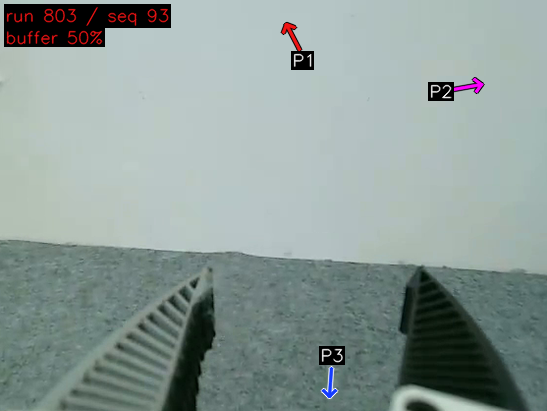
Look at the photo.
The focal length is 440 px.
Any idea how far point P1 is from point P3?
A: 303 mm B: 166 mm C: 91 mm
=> A: 303 mm
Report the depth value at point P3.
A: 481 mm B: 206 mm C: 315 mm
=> C: 315 mm
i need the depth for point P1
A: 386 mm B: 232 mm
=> A: 386 mm
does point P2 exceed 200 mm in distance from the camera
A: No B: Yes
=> B: Yes
